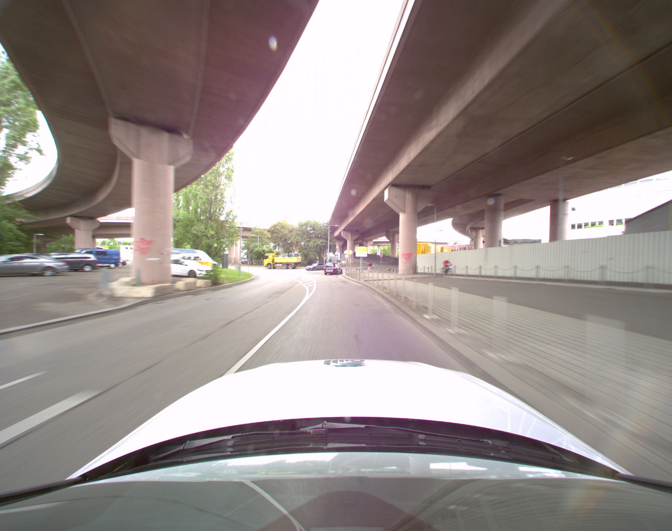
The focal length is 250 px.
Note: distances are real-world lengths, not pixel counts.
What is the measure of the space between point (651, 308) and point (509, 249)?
1486cm

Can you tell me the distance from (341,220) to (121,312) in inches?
2587

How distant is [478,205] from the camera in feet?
127

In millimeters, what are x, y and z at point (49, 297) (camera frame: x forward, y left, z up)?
(9397, 10901, -1239)

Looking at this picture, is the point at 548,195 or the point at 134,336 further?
the point at 548,195

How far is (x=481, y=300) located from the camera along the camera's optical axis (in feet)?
30.9

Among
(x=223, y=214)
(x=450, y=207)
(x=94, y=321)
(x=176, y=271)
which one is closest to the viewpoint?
(x=94, y=321)

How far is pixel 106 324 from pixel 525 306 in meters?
12.0

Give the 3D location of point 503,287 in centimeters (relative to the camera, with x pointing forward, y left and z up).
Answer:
(1284, -832, -119)

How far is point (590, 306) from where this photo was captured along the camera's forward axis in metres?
7.54

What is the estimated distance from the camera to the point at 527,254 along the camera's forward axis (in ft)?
62.0

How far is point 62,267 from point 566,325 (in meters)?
27.5

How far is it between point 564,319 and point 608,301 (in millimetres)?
3565

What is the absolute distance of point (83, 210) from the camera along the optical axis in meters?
38.7

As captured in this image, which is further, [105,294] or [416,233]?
[416,233]

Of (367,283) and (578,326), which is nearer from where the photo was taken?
(578,326)

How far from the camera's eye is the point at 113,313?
8.16 metres

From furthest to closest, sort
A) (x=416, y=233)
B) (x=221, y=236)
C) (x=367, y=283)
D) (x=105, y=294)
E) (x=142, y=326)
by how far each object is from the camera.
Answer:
1. (x=221, y=236)
2. (x=416, y=233)
3. (x=367, y=283)
4. (x=105, y=294)
5. (x=142, y=326)

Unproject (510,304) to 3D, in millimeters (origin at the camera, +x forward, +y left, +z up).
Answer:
(8471, -5727, -1326)

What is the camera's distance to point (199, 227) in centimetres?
4457

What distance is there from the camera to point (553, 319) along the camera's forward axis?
6.20 metres

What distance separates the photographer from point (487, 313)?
7257 millimetres

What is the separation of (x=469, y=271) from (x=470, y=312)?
64.7ft
